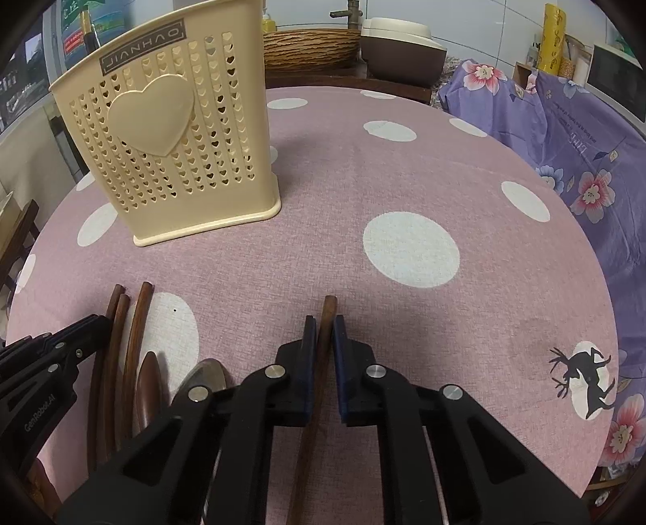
Next: the spot at pixel (249,362) or the spot at pixel (159,199), which is closer to the camera? the spot at pixel (249,362)
Can you tell if the spot at pixel (137,313) is closer to the camera than the spot at pixel (142,423)? no
Does the spot at pixel (442,103) lie farther from the camera than the spot at pixel (527,166)? yes
how far the spot at pixel (249,362) from the spot at pixel (442,103)
Say it as you would aloud. seven hundred nine millimetres
Measure the spot at pixel (527,166) to the spot at pixel (142,423), straight line. Say it as you would aloud. four hundred ninety-eight millimetres
Range to the spot at pixel (187,313)? Say it as you would aloud. one hundred thirty-five millimetres
How far is it from the spot at pixel (159,199) over to the spot at pixel (137,313)? Say it as you would aloud. eighty millimetres
